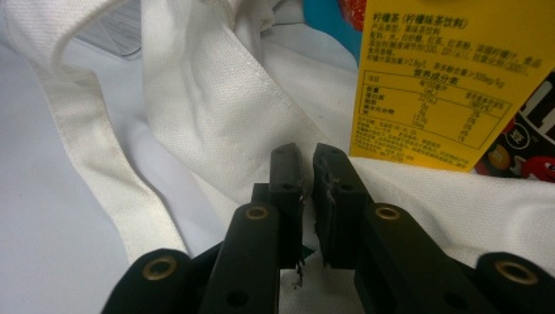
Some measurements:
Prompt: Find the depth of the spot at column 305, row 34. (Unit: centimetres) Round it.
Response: about 20 cm

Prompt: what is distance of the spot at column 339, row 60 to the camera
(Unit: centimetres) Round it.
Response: about 18 cm

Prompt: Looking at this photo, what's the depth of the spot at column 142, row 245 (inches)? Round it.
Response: about 5 in

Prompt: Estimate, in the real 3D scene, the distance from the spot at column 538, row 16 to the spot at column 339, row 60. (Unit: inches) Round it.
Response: about 5 in

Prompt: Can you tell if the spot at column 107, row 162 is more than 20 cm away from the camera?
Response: nope

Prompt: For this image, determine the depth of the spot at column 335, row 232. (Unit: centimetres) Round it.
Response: about 7 cm

